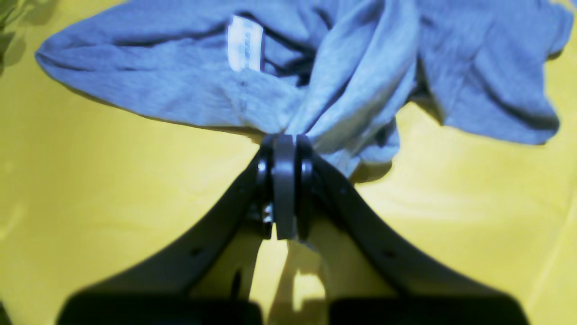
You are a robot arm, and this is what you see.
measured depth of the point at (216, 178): 9 in.
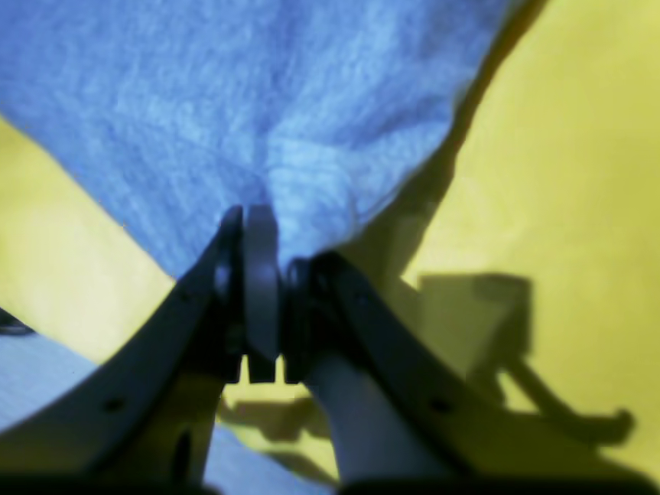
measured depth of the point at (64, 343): 8 in.
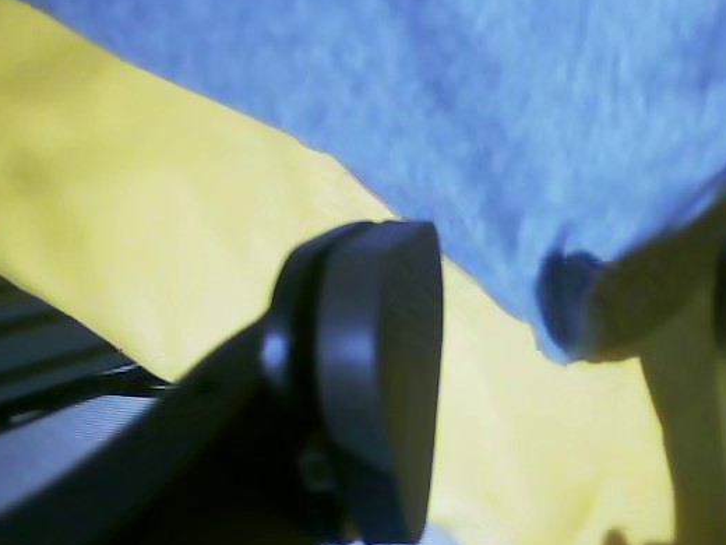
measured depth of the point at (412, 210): 8 in.
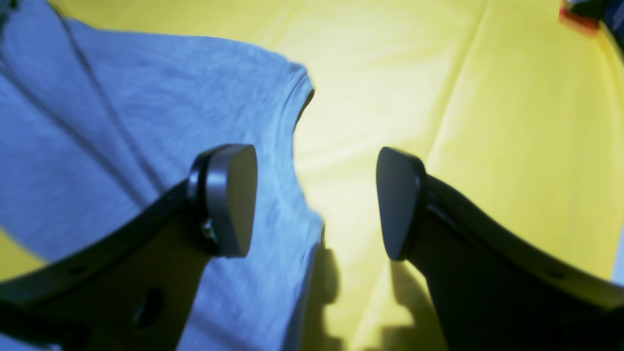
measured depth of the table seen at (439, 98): 13 in.
